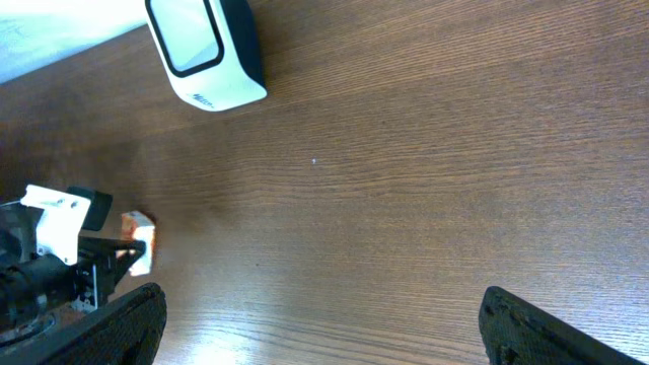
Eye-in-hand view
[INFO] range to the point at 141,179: 18.1 inches
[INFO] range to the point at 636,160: 9.5 inches
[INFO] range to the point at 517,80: 10.7 inches
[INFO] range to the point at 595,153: 9.9 inches
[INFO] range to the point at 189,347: 17.1 inches
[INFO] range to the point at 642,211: 9.5 inches
